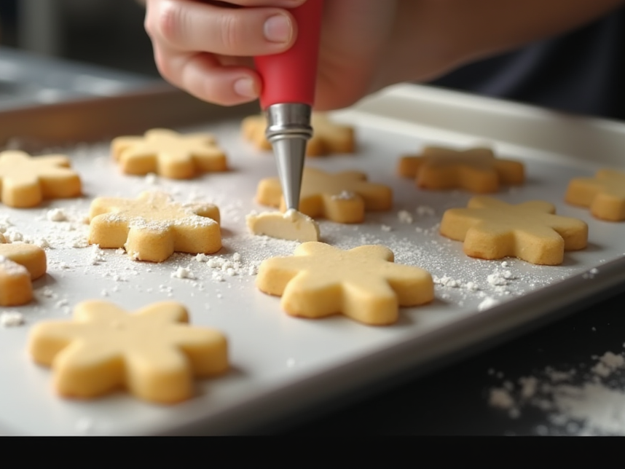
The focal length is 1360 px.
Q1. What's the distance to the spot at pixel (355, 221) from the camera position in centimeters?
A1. 62.6 centimetres.

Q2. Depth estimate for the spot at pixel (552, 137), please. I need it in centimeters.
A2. 72.8 centimetres.

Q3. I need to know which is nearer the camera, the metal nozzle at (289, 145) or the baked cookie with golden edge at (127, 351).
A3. The baked cookie with golden edge.

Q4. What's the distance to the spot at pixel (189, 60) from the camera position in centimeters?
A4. 68.4 centimetres.

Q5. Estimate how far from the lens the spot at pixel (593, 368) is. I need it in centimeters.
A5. 51.1 centimetres.

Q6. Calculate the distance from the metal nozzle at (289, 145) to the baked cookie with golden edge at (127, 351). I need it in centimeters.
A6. 17.3 centimetres.

